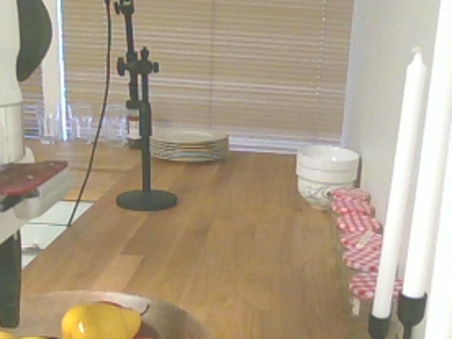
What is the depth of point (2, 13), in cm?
47.0
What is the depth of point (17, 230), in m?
0.59
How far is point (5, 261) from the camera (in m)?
0.59
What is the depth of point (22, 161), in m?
0.58
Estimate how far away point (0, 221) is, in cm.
54.6
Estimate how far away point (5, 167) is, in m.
0.52
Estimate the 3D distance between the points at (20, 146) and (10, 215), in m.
0.08
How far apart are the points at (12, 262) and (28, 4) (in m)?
0.23
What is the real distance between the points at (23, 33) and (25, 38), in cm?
0.5
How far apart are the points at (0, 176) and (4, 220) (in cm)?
5.3
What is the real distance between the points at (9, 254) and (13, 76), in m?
0.17
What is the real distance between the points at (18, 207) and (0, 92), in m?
0.13
